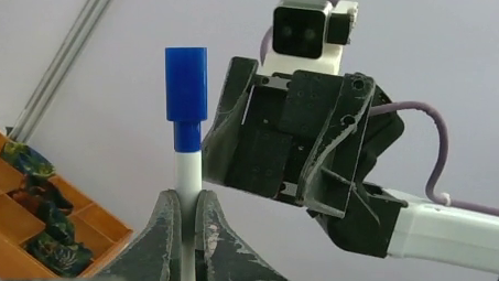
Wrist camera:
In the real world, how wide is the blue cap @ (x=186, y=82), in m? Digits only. 0.012
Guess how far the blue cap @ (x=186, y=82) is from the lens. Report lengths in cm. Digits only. 13.2
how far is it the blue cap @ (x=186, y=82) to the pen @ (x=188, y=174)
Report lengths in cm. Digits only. 3.0
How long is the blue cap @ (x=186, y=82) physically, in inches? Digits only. 1.3
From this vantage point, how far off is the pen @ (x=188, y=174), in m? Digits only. 0.139
